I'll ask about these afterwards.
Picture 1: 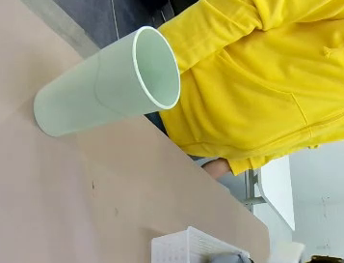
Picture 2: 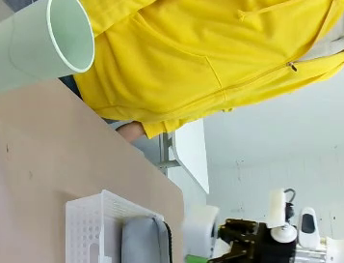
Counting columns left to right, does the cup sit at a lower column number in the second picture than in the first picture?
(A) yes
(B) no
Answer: A
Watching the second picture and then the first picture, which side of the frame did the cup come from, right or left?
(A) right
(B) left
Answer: B
